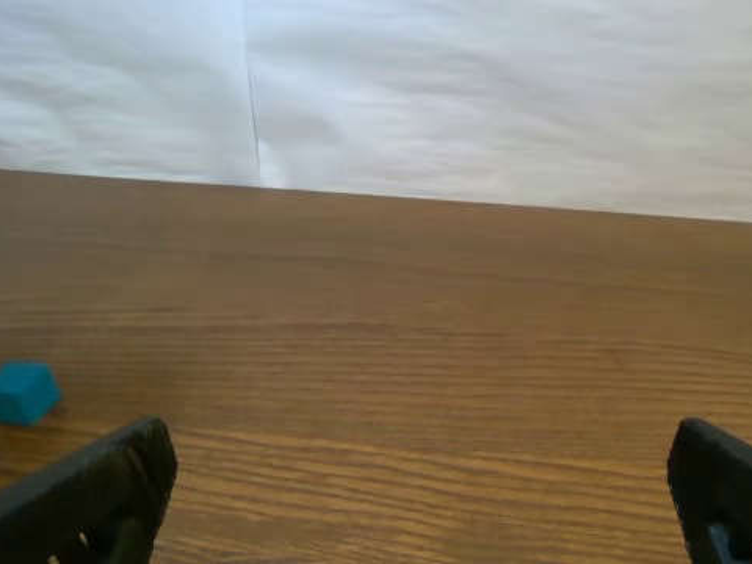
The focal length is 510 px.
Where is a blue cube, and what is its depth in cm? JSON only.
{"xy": [21, 392], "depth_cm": 30.2}
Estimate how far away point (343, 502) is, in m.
0.279
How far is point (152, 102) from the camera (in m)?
0.597
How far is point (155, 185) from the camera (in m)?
0.631
